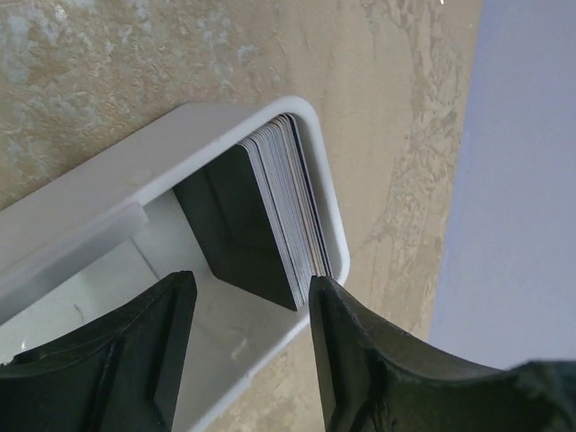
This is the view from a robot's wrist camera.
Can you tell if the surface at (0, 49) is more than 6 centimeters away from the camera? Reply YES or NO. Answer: YES.
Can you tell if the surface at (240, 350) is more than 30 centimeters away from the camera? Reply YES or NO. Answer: NO.
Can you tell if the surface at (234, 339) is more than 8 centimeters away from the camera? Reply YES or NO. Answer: YES.
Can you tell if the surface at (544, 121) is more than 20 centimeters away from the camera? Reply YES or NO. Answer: YES.
